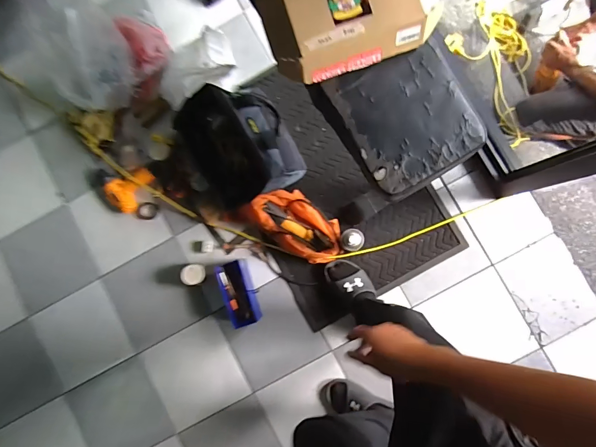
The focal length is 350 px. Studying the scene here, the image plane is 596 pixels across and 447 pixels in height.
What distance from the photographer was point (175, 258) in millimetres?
1223

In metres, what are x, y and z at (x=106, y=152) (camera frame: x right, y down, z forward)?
(-0.704, -0.262, 1.291)

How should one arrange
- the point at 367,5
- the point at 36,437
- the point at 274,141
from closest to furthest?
the point at 367,5 → the point at 274,141 → the point at 36,437

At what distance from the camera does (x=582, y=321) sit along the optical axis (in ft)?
3.698

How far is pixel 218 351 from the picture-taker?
1.198 meters

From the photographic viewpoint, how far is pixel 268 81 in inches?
48.85

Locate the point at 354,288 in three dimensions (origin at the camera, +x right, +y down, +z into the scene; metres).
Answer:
(0.179, 0.205, 1.110)

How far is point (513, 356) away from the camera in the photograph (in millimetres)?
1134

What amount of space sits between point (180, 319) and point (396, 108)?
3.220 ft

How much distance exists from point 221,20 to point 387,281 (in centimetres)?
109.7

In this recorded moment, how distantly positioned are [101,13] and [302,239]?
0.984 meters

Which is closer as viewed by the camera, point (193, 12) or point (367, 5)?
point (367, 5)

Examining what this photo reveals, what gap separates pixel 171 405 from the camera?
1.227m

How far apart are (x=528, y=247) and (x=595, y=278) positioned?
0.447 m

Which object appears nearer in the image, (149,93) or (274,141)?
(274,141)

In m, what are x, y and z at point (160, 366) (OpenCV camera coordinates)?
(-0.488, 0.507, 1.250)

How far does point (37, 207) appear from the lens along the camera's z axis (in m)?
1.228

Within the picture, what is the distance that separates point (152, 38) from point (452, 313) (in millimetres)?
1372

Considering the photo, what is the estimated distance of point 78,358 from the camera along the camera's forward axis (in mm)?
1256

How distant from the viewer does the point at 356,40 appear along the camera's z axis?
0.705 meters

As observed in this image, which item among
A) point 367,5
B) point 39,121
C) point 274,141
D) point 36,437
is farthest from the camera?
point 39,121

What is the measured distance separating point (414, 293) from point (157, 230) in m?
0.907

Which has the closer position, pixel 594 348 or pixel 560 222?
pixel 594 348
